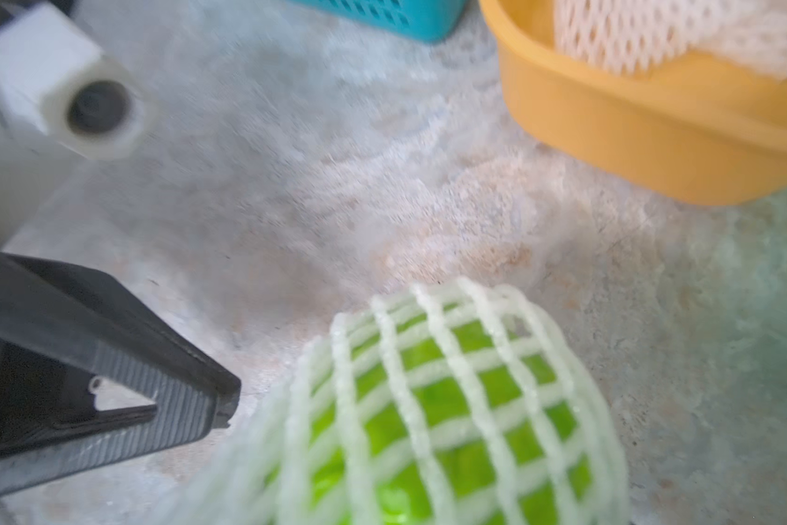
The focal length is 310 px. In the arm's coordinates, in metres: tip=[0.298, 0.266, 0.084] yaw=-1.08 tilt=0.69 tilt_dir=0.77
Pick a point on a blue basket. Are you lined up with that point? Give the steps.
Blue basket: at (422, 17)
Spot straight below the gripper: (461, 423)
Error right in the image ≈ -0.015 m
Error up in the image ≈ 0.202 m
Image right, in the arm's axes = (cos(yaw), sin(yaw)) = (cos(-1.08), sin(-1.08)) = (0.471, -0.882)
Image up, in the arm's axes = (-sin(yaw), cos(yaw)) = (0.882, 0.471)
Move = error right * image right + error up * image up = -0.015 * (0.471, -0.882) + 0.202 * (0.882, 0.471) = (0.171, 0.108) m
Target = tip + move = (0.298, 0.266) + (0.171, 0.108) = (0.469, 0.374) m
Length of the move = sqrt(0.171^2 + 0.108^2) = 0.202 m
Lined up (within 0.02 m)? 0.202 >= 0.02, so no
